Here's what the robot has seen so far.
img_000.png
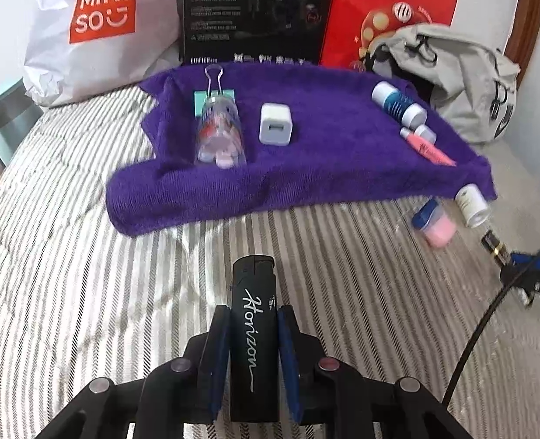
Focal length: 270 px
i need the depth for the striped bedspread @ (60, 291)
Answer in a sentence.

The striped bedspread @ (60, 291) appears at a camera distance of 13.1 centimetres.

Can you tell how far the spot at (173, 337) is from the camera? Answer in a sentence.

Measured from the camera, the spot at (173, 337) is 12.8 centimetres away.

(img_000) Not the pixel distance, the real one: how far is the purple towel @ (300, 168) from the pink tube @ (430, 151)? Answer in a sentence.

The pink tube @ (430, 151) lies at a distance from the purple towel @ (300, 168) of about 18.9 centimetres.

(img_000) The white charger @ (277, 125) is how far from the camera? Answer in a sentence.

Looking through the camera, the white charger @ (277, 125) is about 22.3 centimetres away.

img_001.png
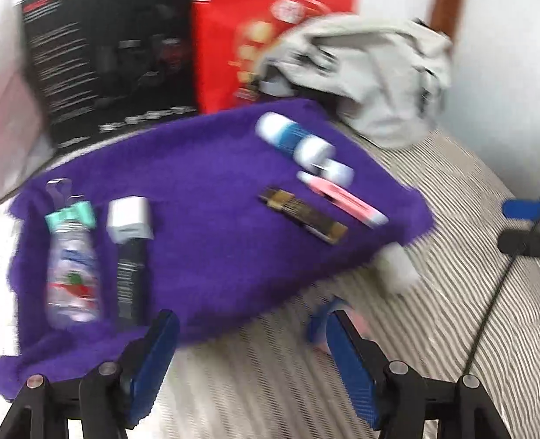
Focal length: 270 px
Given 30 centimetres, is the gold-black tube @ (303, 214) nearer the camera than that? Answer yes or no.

yes

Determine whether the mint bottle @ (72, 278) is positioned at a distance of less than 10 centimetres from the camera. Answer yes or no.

no

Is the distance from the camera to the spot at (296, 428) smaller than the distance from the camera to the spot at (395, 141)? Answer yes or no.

yes

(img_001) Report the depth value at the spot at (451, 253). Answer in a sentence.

The spot at (451, 253) lies at roughly 23.0 centimetres from the camera.

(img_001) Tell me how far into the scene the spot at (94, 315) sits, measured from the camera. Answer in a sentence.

The camera sees the spot at (94, 315) at a depth of 14.6 centimetres.

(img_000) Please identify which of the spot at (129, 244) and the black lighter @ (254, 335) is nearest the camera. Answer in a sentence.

Weighing the spot at (129, 244) against the black lighter @ (254, 335) for camera distance, the nearer is the black lighter @ (254, 335).

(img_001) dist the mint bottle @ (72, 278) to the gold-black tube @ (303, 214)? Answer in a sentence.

The vector from the mint bottle @ (72, 278) to the gold-black tube @ (303, 214) has a length of 18.2 centimetres.

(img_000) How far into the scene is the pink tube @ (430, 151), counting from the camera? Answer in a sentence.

The camera is separated from the pink tube @ (430, 151) by 25.9 centimetres.

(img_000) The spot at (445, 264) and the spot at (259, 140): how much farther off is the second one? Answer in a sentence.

From the camera, the spot at (259, 140) is more distant than the spot at (445, 264) by 5.7 centimetres.

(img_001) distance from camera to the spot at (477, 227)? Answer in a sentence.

Measured from the camera, the spot at (477, 227) is 26.2 centimetres away.

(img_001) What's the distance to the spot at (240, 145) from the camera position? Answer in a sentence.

From the look of it, the spot at (240, 145) is 29.8 centimetres from the camera.

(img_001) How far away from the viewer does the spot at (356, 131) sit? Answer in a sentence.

Measured from the camera, the spot at (356, 131) is 34.5 centimetres away.

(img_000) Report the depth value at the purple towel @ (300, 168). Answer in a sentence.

In camera coordinates, the purple towel @ (300, 168) has a depth of 17.1 centimetres.

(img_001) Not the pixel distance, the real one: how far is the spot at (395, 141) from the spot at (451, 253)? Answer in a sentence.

The 3D distance between the spot at (395, 141) and the spot at (451, 253) comes to 17.6 centimetres.

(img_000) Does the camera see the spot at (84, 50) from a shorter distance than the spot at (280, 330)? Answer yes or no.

no

